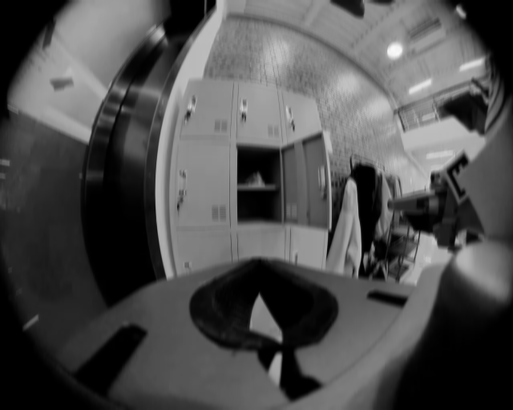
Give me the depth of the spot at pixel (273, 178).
70.5 cm
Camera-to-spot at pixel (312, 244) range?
69.0 cm
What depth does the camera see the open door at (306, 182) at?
52.6 cm
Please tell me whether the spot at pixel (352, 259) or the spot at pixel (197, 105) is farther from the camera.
The spot at pixel (352, 259)
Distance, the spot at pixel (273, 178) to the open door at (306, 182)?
22.7 cm
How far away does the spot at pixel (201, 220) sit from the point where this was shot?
52.6 cm
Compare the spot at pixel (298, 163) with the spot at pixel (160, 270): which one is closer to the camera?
The spot at pixel (160, 270)
